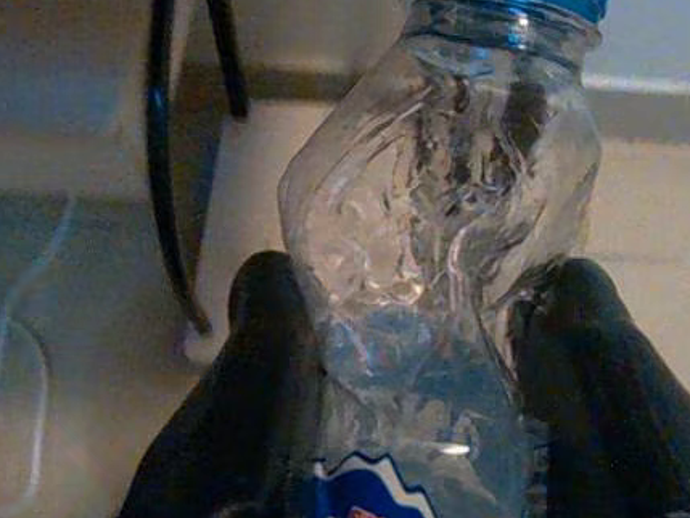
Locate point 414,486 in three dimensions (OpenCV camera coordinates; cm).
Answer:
(0.8, 2.8, 8.0)

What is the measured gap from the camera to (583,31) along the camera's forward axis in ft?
0.265

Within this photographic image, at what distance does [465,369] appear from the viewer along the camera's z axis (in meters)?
0.083

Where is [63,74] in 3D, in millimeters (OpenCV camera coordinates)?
(-184, -121, 431)

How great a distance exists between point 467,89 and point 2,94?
0.428 meters

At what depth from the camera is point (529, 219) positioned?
0.084m

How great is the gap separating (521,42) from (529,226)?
0.076 ft

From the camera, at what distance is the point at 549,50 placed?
8.0cm

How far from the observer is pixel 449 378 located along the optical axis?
8.3cm

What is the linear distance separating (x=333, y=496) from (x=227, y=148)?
2.312 ft

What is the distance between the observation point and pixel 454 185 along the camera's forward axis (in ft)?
0.272

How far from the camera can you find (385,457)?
0.081 m

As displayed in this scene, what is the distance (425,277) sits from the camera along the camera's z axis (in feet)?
0.276

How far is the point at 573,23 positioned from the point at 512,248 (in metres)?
0.029

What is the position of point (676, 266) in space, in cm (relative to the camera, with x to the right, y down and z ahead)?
(39.3, 0.9, 75.7)

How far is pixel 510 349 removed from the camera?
0.288ft

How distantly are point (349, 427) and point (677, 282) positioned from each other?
2.536ft

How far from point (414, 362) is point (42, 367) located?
0.701m
